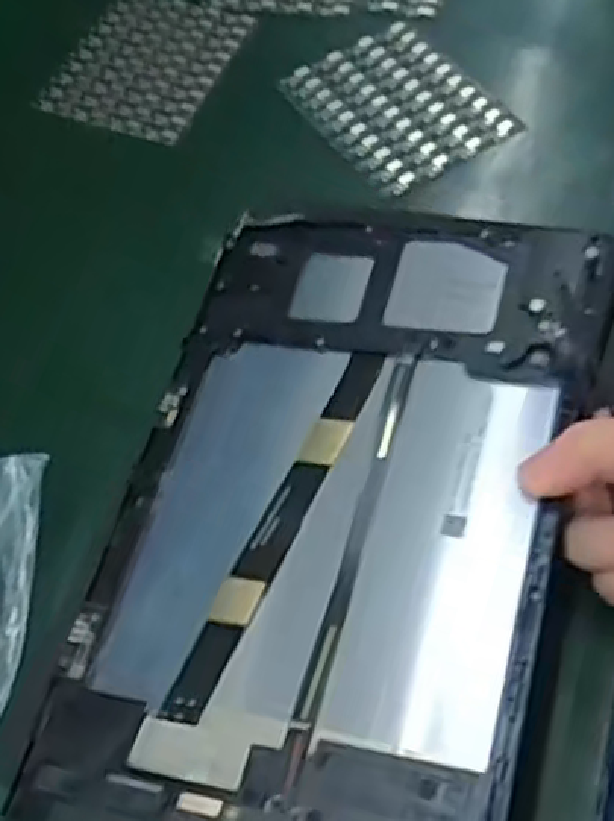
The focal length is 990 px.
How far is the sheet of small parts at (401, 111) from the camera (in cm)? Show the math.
Edge pixels: (281, 82), (522, 129)
Real size ≈ 12.4 cm
Size in the image = sqrt((522 - 281)^2 + (129 - 82)^2) = 246 px
Depth = focal length * real size / size in the image = 990 * 12.4 / 246 = 49.9 cm
